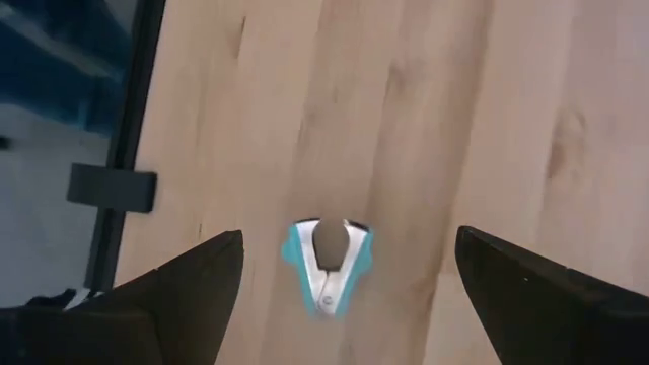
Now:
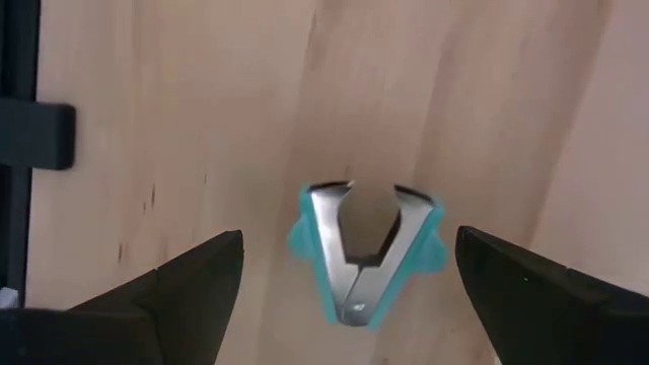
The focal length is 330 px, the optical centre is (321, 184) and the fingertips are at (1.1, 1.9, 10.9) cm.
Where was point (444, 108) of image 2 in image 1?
[381, 171]
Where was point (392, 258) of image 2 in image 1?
[346, 265]
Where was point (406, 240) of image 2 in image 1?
[353, 254]
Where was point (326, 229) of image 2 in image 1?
[305, 246]
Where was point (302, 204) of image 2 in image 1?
[291, 230]
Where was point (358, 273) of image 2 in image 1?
[326, 276]
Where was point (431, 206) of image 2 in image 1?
[366, 232]
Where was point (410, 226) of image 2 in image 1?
[354, 245]
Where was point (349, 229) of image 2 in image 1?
[321, 250]
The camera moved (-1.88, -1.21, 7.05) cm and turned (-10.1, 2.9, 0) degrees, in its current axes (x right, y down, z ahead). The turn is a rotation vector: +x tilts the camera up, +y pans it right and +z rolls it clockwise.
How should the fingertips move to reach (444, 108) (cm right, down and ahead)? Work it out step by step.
In image 1: (381, 171)
Lens distortion: small
Without the rotation = (381, 171) rotated by (10.1, -2.9, 0) degrees = (365, 112)
Disparity in x = 365 - 444 = -79 px
Pixels from centre = 365 - 321 = 44 px
Depth = (focal length * move right - pixels from centre * move ahead) / disparity = (330 * (-1.88) - 44 * 7.05) / (-79) = (-620.4 - 310.2) / (-79) = -930.6 / (-79) = 11.8 cm
Right of the camera = (x - centre x) * depth / focal length = (444 - 321) * 11.8 / 330 = 4.4 cm
Down from the camera = (y - centre y) * depth / focal length = (108 - 184) * 11.8 / 330 = -2.7 cm
From the fingertips = (right, down, depth) - fingertips = (4.4, -2.7, 11.8) - (1.1, 1.9, 10.9) = (3.3, -4.6, 0.9) cm
Between the fingers? no
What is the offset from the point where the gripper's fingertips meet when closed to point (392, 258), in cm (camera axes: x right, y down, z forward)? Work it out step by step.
In image 1: (346, 265)
Lens distortion: small
Without the rotation = (346, 265) rotated by (10.1, -2.9, 0) degrees = (329, 205)
Disparity in x = 329 - 392 = -63 px
Pixels from centre = 329 - 321 = 8 px
Depth = (focal length * move right - pixels from centre * move ahead) / disparity = (330 * (-1.88) - 8 * 7.05) / (-63) = (-620.4 - 56.4) / (-63) = -676.8 / (-63) = 10.7 cm
Right of the camera = (x - centre x) * depth / focal length = (392 - 321) * 10.7 / 330 = 2.3 cm
Down from the camera = (y - centre y) * depth / focal length = (258 - 184) * 10.7 / 330 = 2.4 cm
From the fingertips = (right, down, depth) - fingertips = (2.3, 2.4, 10.7) - (1.1, 1.9, 10.9) = (1.2, 0.5, -0.2) cm
Between the fingers? yes
